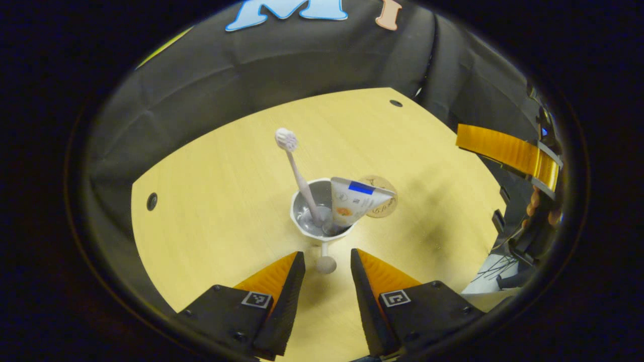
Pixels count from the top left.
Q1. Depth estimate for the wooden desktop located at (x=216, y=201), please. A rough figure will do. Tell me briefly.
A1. I'd say 31 centimeters.

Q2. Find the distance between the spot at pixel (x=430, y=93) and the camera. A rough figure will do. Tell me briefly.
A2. It's about 63 centimeters away.

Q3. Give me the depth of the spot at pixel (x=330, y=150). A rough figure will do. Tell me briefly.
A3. The camera is 40 centimeters from the spot at pixel (x=330, y=150).

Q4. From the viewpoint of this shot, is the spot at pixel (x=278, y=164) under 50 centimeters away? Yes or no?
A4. yes

